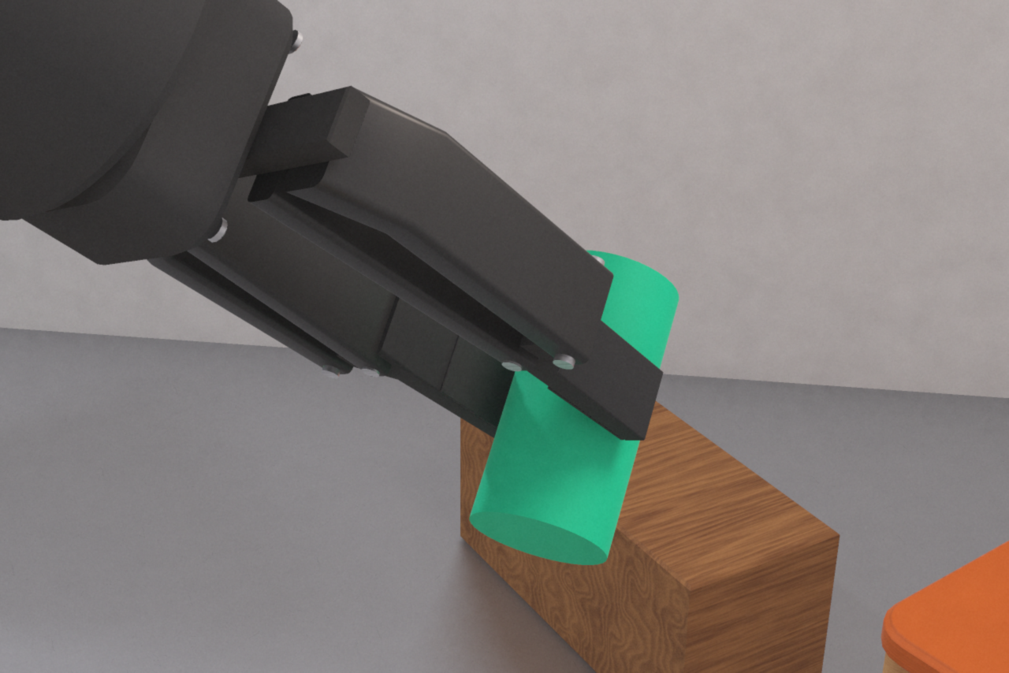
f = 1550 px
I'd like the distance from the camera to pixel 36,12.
about 0.25m
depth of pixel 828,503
about 2.27m
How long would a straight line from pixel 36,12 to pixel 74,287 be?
about 2.53m
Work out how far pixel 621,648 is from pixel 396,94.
about 1.02m
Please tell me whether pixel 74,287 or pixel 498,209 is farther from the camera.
pixel 74,287
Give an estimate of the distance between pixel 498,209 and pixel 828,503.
about 2.04m
